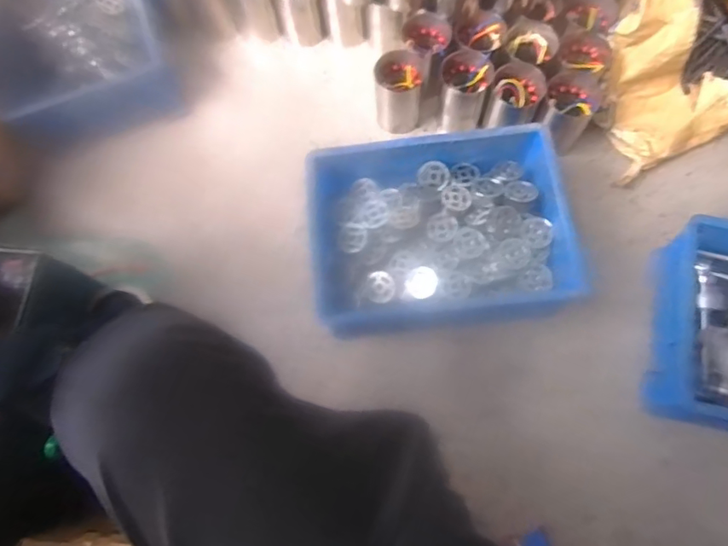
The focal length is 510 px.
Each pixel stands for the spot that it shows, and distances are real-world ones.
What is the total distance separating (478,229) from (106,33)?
0.780 metres

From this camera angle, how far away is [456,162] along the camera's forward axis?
2.807 feet

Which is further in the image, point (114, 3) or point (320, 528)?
point (114, 3)

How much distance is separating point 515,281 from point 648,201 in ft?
1.026

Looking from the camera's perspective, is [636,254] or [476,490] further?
[636,254]

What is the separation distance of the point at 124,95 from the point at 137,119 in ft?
0.164

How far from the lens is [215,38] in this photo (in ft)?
3.465

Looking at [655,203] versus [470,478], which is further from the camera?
[655,203]

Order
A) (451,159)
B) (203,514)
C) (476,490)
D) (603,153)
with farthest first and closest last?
(603,153) → (451,159) → (476,490) → (203,514)

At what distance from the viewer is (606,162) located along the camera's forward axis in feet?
3.039

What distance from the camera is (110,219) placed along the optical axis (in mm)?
936

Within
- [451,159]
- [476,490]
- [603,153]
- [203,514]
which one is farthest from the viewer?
[603,153]

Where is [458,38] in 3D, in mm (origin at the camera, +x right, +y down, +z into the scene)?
(166, -411, 895)

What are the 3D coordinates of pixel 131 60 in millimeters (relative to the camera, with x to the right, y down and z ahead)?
(-454, -416, 995)

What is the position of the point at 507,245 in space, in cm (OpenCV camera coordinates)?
(22.8, -4.4, 80.8)

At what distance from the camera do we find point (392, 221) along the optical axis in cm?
83.7

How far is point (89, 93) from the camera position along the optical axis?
0.955 metres

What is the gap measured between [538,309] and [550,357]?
0.079 meters

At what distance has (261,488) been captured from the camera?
40.9cm

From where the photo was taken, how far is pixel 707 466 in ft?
2.271

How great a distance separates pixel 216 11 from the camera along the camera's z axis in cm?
101.2

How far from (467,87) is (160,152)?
58.5cm

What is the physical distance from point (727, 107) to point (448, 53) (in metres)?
0.492
